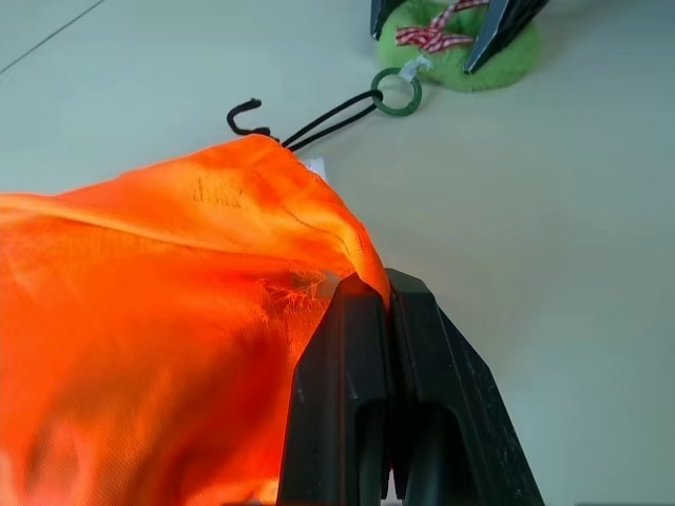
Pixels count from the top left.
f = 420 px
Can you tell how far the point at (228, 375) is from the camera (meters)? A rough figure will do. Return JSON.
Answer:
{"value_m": 0.10}
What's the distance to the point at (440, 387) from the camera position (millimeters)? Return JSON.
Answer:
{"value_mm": 61}
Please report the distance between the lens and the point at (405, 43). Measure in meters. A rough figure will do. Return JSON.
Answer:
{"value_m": 0.20}
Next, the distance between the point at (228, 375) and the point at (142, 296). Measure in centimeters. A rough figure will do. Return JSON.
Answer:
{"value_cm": 3}
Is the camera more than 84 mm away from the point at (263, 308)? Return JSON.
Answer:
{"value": true}
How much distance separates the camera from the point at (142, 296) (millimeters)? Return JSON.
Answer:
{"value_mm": 110}
